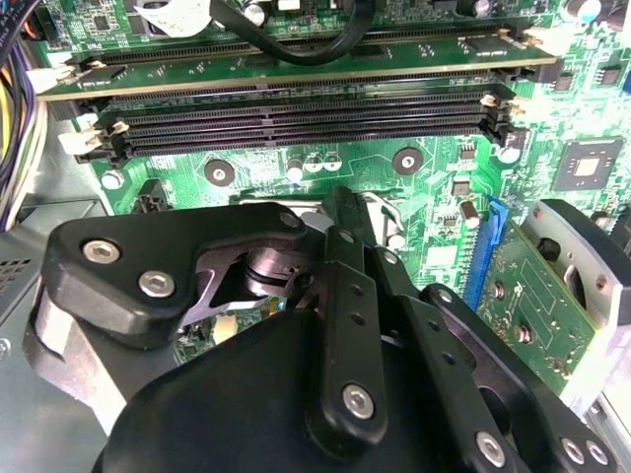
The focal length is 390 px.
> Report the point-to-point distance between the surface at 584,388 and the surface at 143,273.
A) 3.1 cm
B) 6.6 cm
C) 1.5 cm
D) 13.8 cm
D
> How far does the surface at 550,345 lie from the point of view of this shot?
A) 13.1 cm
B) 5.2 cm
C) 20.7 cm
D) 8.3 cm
A
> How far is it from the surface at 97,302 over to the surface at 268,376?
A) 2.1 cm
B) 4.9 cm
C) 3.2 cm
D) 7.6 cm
C
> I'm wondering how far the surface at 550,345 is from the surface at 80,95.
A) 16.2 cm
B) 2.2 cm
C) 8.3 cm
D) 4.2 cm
A
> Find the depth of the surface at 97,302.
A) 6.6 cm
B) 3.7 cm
A
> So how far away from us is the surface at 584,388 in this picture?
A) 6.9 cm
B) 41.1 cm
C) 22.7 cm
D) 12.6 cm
D
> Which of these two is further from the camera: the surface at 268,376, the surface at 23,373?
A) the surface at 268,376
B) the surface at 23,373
B
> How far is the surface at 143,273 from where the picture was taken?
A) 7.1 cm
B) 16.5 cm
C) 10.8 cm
A
